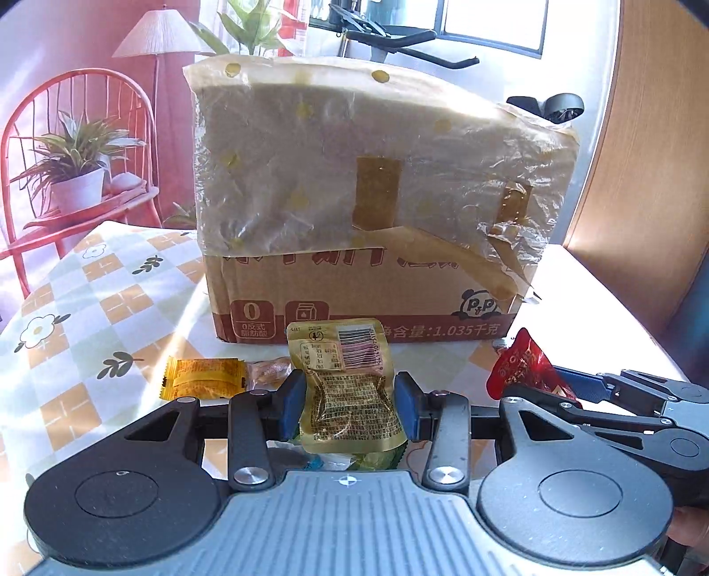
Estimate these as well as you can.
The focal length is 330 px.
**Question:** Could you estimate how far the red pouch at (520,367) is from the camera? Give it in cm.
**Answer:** 20.6 centimetres

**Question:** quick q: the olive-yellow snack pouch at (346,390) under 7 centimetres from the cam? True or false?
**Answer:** false

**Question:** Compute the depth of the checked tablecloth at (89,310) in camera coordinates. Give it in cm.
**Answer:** 28.6 centimetres

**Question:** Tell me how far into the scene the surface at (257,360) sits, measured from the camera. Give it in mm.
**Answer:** 271 millimetres

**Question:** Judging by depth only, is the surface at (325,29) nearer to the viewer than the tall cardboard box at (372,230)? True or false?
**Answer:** false

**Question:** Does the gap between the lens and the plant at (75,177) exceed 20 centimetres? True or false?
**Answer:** true

